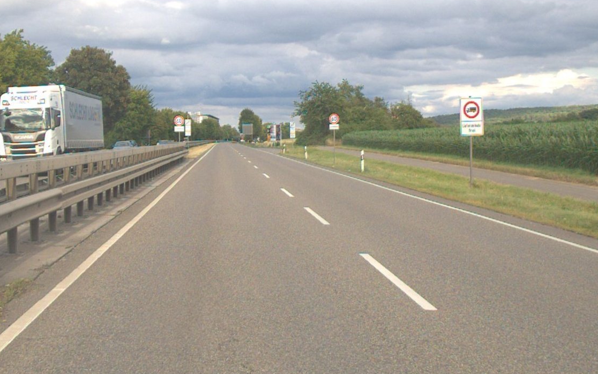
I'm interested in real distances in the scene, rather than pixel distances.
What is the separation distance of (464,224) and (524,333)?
918 cm

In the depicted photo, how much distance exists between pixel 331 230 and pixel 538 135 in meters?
29.0

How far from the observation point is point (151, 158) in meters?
29.7

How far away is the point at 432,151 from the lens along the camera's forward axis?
6224 cm

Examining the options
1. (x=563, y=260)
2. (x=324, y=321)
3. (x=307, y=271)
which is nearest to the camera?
(x=324, y=321)

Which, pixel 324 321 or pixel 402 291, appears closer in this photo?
pixel 324 321

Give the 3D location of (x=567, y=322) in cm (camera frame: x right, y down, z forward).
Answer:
(227, 109, 756)

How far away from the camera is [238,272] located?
9.86m

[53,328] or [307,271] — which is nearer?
[53,328]

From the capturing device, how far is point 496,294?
8.76 metres

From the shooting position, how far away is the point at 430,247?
12.6m

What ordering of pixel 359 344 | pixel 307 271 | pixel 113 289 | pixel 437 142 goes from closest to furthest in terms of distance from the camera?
pixel 359 344, pixel 113 289, pixel 307 271, pixel 437 142

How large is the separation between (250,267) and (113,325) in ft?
11.1

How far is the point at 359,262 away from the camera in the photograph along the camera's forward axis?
10.8 m

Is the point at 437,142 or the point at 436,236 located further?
the point at 437,142

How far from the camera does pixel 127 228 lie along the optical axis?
14211 mm

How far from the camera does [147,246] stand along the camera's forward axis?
12.0m

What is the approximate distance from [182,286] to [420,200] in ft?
46.6

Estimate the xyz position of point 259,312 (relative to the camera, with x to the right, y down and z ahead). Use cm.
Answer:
(-35, 105, 773)

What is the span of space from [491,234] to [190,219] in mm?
5445

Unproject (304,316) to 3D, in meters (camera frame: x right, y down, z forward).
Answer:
(0.04, 1.06, 7.56)

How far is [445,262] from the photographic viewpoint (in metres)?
11.2

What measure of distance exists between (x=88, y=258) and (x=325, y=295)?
354 centimetres
